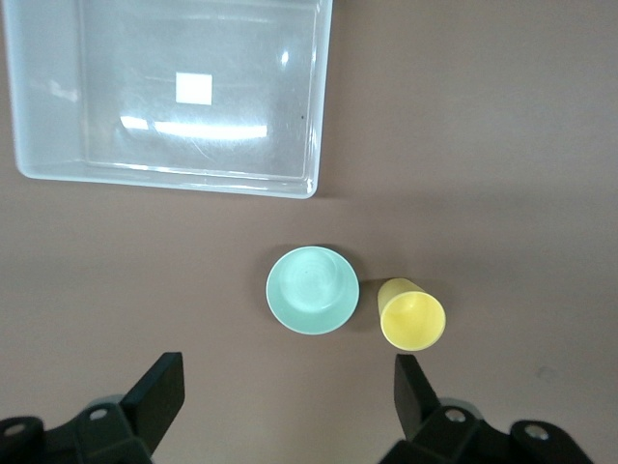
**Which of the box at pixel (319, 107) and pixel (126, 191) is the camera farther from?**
pixel (126, 191)

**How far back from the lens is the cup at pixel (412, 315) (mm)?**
487

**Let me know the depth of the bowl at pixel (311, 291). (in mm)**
528

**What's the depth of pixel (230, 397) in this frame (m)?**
0.562

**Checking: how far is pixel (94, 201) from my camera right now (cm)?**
50.0

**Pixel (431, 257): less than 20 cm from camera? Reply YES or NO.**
NO.

